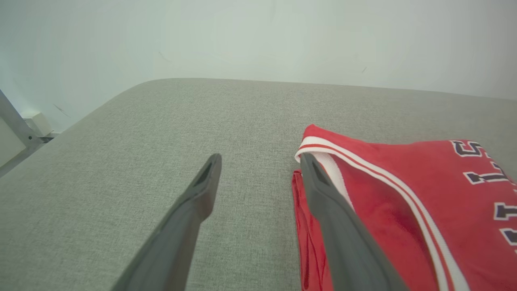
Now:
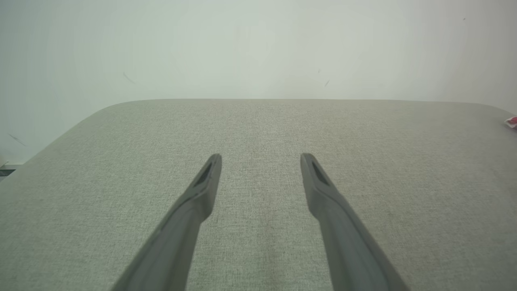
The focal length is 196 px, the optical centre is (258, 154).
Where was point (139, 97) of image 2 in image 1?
[171, 75]
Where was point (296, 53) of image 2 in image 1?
[335, 35]
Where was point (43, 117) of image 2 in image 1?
[84, 90]
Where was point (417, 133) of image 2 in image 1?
[468, 129]
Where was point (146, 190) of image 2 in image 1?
[175, 162]
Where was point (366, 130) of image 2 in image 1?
[409, 120]
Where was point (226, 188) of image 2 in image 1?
[254, 167]
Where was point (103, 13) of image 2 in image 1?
out of view
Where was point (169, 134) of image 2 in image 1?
[200, 110]
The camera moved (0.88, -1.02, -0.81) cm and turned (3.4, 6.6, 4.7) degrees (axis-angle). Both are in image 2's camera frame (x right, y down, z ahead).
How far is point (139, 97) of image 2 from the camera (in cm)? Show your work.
Match in image 1: (171, 75)
Lens distortion: small
With the camera's turn undone = (171, 75) rotated by (-3.4, -6.6, -4.7) degrees = (139, 92)
Disparity in y = 92 − 97 = -5 px, too small to triangulate
Depth ≈ 58.1 cm
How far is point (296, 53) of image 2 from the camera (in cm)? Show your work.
Match in image 1: (335, 35)
Lens distortion: small
With the camera's turn undone = (335, 35) rotated by (-3.4, -6.6, -4.7) degrees = (299, 49)
Disparity in y = 49 − 53 = -4 px, too small to triangulate
Depth ≈ 55.9 cm
